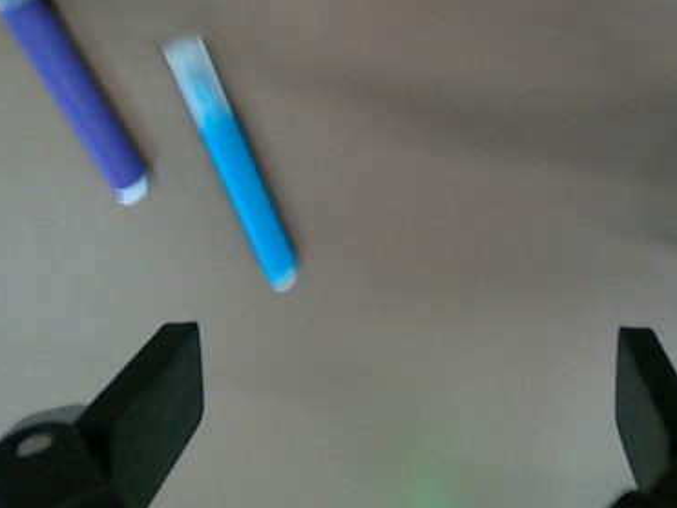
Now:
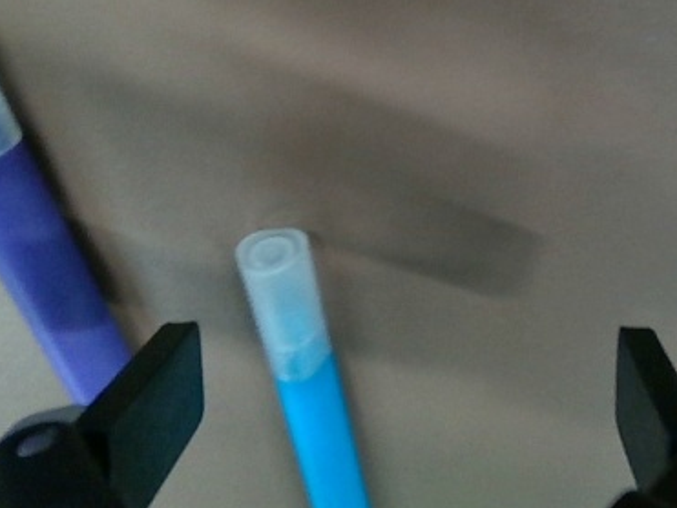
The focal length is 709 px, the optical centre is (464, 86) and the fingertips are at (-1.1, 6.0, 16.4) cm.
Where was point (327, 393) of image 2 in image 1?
[238, 148]
